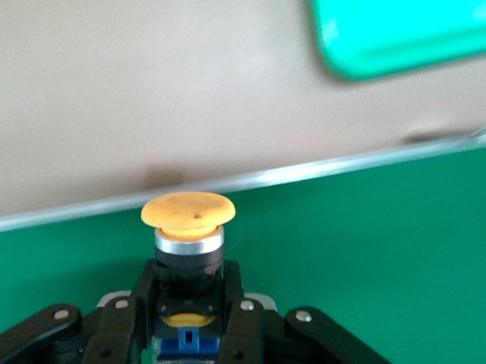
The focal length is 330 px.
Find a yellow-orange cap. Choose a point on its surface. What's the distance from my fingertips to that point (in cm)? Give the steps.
Where the fingertips would meet: pixel (194, 281), depth ~ 16.4 cm
Yellow-orange cap: pixel (189, 215), depth ~ 13.5 cm
Ahead = object depth - fingertip depth = 13.5 - 16.4 = -2.9 cm
Right of the fingertips ~ 0.0 cm
Down from the fingertips ~ -3.8 cm
Total distance = sqrt(ahead**2 + right**2 + down**2) = sqrt((-2.9)**2 + 0.0**2 + (-3.8)**2) = 4.8 cm
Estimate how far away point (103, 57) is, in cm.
23.9
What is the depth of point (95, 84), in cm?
24.1
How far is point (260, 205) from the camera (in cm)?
18.2
